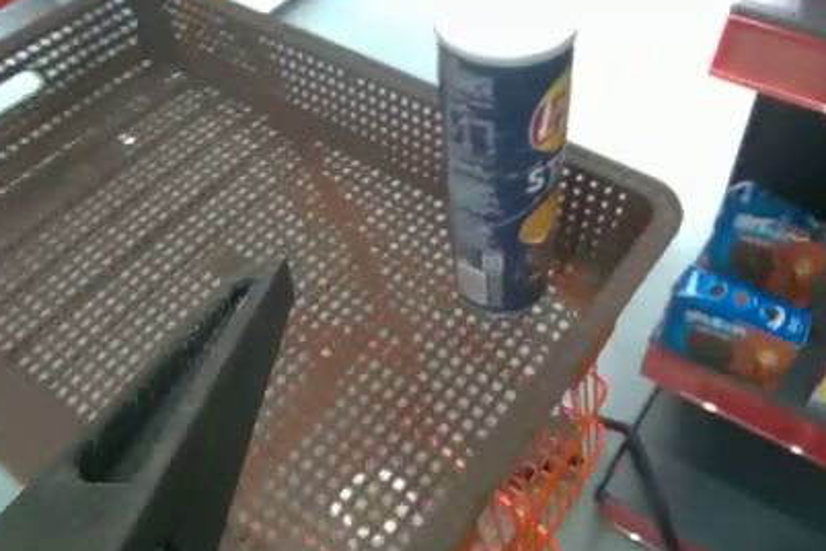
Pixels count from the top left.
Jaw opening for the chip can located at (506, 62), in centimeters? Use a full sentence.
The estimated width of the chip can located at (506, 62) is 6.3 centimeters.
